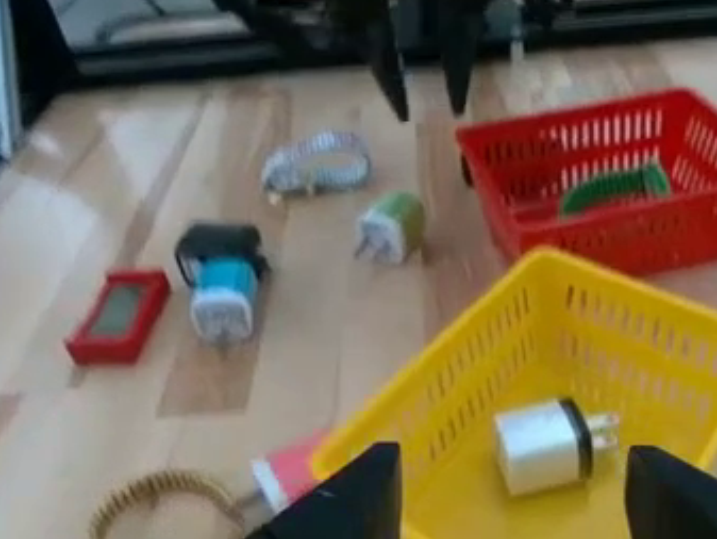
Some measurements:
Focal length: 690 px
In the photo, the red tray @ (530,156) is found to the right of the gripper.
Only counting the approach direction, the red tray is forward of the fingertip plane by 0.34 m.
